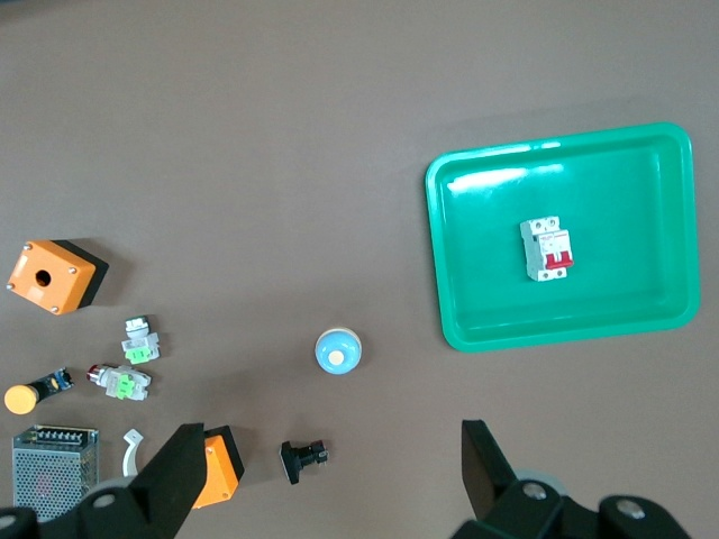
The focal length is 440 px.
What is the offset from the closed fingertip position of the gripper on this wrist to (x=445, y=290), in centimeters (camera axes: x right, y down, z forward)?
(11.9, -3.5, 40.4)

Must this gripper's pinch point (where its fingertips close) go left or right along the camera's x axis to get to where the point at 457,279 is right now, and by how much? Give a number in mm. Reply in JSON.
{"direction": "right", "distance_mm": 142}

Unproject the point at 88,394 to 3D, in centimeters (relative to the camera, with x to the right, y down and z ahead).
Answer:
(-40.6, 18.3, 63.8)

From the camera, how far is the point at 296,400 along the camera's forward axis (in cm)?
62.5

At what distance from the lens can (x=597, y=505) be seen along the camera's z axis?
62.3cm

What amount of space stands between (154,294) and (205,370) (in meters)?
0.129

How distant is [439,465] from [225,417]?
0.320 metres

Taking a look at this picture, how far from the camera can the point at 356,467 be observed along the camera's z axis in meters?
0.633

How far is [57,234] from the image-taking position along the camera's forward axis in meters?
0.613

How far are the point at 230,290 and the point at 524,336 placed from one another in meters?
0.404

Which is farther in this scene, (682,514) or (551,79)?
(682,514)

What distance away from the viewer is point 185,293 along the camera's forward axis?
24.19 inches

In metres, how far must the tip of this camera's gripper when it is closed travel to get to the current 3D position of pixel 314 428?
0.498

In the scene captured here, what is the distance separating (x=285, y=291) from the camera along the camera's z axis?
0.608m

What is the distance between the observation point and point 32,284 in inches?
22.02

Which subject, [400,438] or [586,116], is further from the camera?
[400,438]

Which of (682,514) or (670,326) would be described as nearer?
(670,326)

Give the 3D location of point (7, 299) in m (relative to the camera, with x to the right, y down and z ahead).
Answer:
(-0.516, 0.041, 0.627)

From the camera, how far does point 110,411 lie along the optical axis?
2.099 ft

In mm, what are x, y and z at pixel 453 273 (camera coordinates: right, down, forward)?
(124, 3, 595)

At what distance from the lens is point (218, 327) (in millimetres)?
618

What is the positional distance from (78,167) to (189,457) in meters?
0.611

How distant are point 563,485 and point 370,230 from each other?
0.460 meters

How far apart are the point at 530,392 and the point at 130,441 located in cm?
58.0

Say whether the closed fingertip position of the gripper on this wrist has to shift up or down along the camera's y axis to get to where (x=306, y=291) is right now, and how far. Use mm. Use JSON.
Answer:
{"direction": "up", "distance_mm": 32}
